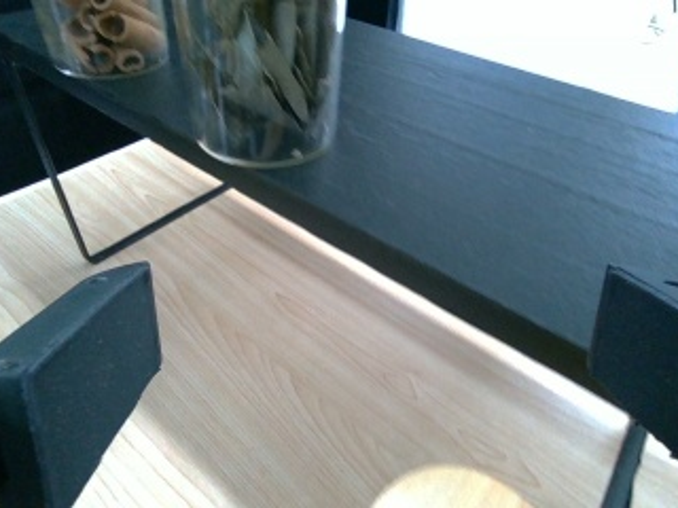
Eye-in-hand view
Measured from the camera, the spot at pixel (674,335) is 7.4 cm away.
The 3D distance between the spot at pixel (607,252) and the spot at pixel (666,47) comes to 212.5 cm.
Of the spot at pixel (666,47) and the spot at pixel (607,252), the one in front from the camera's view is the spot at pixel (607,252).
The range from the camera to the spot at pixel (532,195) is 18.7 cm.
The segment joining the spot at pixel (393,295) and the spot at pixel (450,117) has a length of 22.8 cm.
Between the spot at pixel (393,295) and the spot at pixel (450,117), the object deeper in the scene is the spot at pixel (393,295).
